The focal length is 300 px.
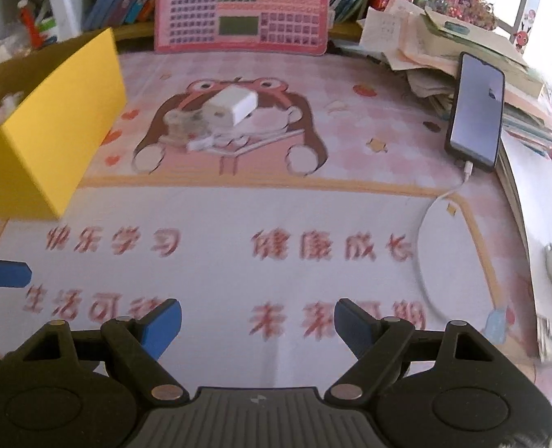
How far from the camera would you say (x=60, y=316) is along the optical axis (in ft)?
0.626

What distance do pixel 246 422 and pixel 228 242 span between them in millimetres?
203

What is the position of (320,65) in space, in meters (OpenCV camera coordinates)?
(0.079, -0.267, 0.465)

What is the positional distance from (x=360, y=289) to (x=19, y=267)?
0.248 m

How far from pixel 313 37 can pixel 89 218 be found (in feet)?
1.537

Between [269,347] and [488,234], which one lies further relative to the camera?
[488,234]

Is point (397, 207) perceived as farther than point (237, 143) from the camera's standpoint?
No

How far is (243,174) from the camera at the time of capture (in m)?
0.292

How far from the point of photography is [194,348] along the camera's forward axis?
0.191 m

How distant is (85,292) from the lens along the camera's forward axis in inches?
8.10

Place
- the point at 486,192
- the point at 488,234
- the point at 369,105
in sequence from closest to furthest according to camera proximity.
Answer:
the point at 488,234 < the point at 486,192 < the point at 369,105

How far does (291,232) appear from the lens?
0.254 meters

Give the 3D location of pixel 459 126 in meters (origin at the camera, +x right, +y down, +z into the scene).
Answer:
(0.228, -0.121, 0.316)

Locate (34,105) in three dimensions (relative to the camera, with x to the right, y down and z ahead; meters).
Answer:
(-0.202, -0.103, 0.184)

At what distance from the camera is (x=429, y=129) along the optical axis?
1.218 ft

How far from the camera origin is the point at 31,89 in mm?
317

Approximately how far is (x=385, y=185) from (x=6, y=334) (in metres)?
0.386

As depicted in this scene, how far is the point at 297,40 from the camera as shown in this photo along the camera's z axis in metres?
0.476

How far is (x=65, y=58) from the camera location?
0.292 m

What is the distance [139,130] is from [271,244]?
22.3 centimetres

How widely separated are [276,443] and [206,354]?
0.165 metres

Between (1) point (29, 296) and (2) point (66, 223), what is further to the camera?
(2) point (66, 223)

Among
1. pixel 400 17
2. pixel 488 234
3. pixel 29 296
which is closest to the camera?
pixel 29 296
